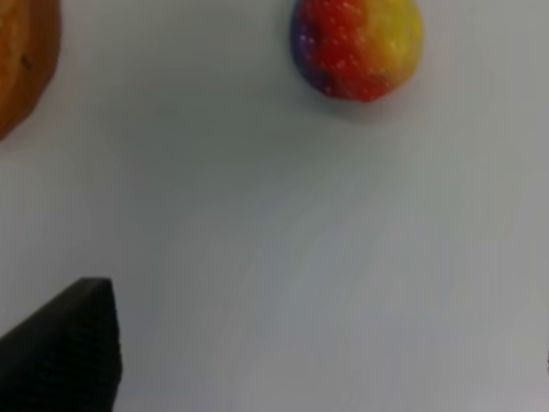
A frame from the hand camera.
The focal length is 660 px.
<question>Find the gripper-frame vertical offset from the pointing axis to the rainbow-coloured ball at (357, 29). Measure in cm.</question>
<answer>In the wrist camera image, the vertical offset of the rainbow-coloured ball at (357, 29) from the gripper's pointing line is 1 centimetre up.</answer>
